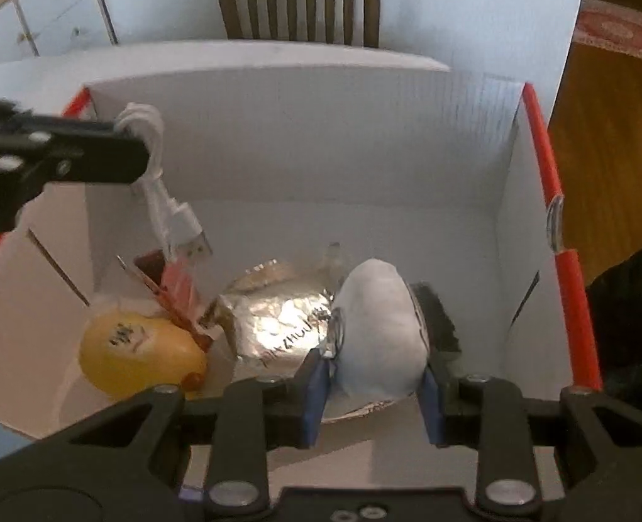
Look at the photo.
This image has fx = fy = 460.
(1) Would the spot at <637, 82> be farther from the viewpoint than the spot at <636, 268>? Return a boolean.
Solution: True
(2) From the camera, how far is the spot at <541, 27>, in millimetres?
Solution: 950 millimetres
(3) Length of the straight line joining the spot at <541, 27> and the spot at <150, 130>, in millimetres?
Solution: 1123 millimetres
(4) What's the distance to the spot at <88, 353> from the camera position, in millimetres?
Solution: 224 millimetres
(5) Distance of the spot at <150, 130> from camera < 90 millimetres? Return a boolean.
Solution: False
(6) distance camera the spot at <436, 417>
Measure in millimetres.
Solution: 101 millimetres
(7) How far off is the spot at <146, 80> from whoever took this picture, in millimetres?
Solution: 263 millimetres
